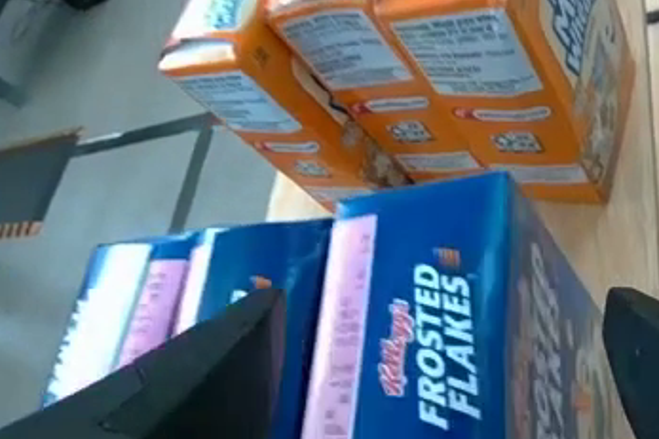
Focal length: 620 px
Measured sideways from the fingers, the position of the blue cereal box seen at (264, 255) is 4 centimeters to the left.
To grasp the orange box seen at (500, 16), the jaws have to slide right.
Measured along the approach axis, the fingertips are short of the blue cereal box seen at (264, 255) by 3 centimeters.
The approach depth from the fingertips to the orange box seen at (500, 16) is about 7 centimeters.
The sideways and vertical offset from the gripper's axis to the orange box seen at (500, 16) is 2 centimeters to the right and 5 centimeters up.
